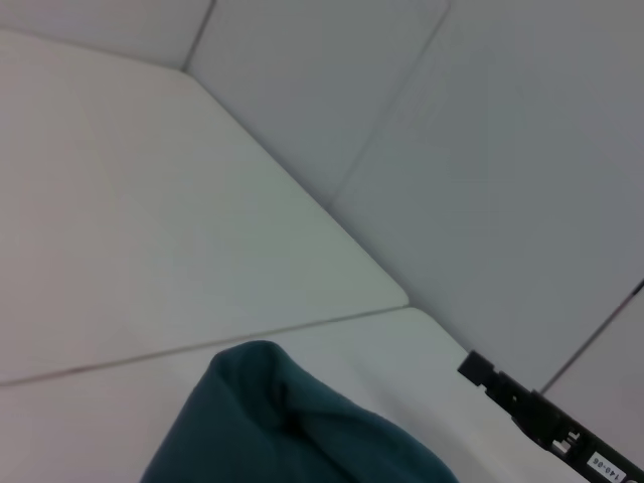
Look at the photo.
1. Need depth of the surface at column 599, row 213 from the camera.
~26.7 inches.
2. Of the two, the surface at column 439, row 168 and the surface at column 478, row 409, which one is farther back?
The surface at column 439, row 168.
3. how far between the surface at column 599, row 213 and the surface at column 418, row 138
~9.7 inches.
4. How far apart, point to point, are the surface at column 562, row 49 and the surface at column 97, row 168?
~21.0 inches.
